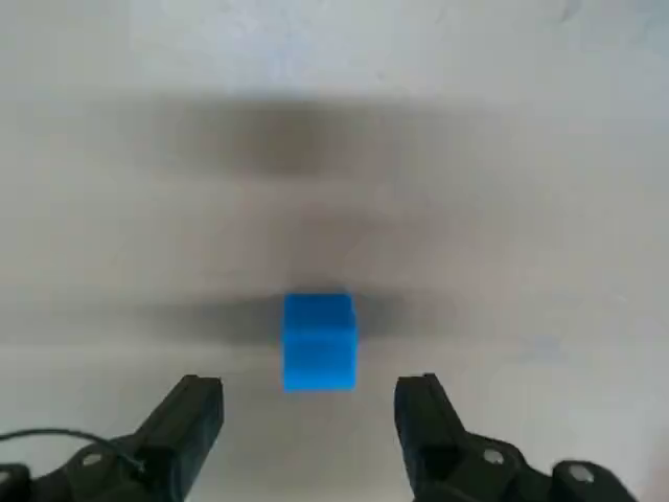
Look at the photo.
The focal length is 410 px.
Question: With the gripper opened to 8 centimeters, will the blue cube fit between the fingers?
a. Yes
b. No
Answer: a.

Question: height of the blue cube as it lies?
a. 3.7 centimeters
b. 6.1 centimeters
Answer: a.

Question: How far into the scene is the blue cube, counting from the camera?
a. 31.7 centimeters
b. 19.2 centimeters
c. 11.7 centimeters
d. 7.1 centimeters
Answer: b.

